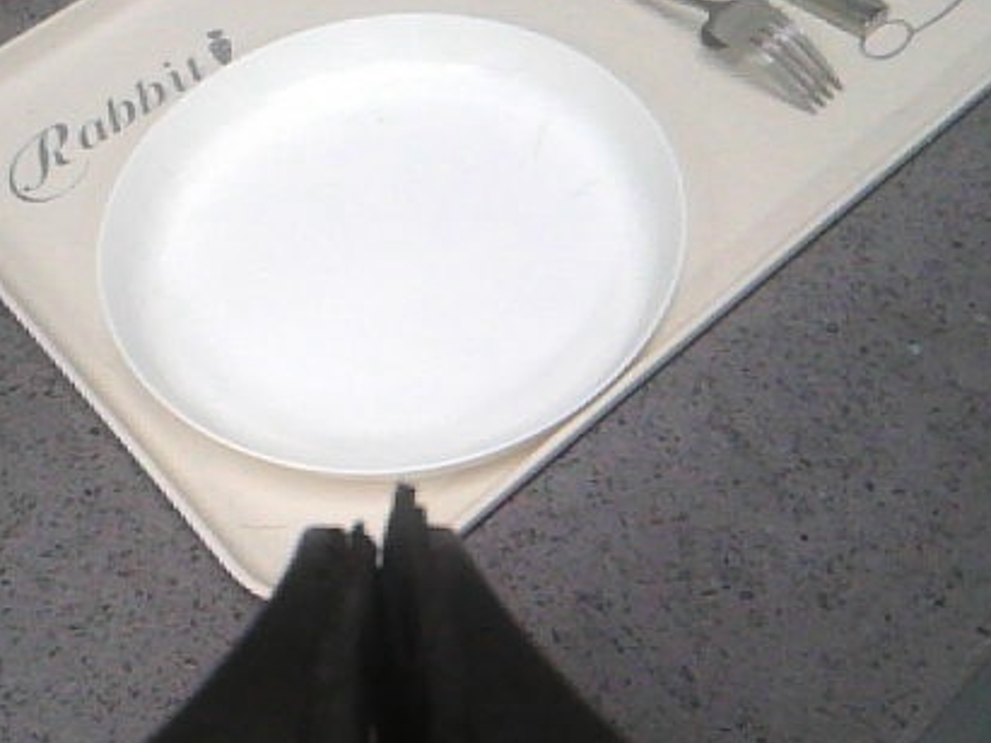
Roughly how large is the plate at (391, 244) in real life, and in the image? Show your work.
Actual span ~ 18.2 cm
Edges: (100, 246), (683, 246)
Span in the image = 683 - 100 = 583 px
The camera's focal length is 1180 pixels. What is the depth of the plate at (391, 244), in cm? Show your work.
Distance = focal length * actual span / span in the image = 1180 * 18.2 / 583 = 36.8 cm
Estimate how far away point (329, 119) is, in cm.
42.0
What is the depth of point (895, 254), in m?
0.363
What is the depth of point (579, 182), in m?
0.389
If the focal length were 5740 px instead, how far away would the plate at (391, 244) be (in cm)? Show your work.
Distance = focal length * actual span / span in the image = 5740 * 18.2 / 583 = 179.2 cm
